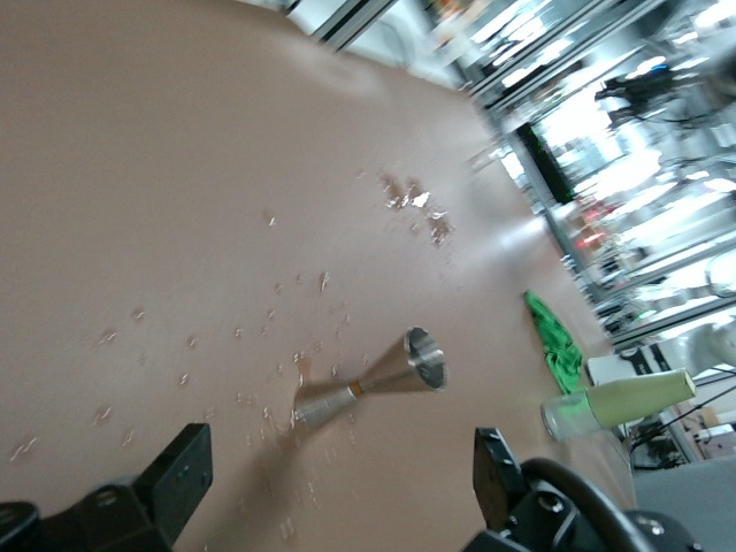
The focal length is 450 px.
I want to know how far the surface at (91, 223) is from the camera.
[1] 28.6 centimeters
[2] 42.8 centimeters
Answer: 1
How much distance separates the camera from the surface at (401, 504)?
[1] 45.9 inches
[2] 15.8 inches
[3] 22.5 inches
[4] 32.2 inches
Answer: 2
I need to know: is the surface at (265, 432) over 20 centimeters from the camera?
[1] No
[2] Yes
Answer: 2
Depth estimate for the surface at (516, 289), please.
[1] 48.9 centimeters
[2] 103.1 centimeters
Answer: 2
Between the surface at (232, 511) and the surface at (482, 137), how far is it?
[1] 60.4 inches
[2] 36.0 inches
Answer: 1
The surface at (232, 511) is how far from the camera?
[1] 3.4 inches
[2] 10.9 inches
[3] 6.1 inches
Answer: 2
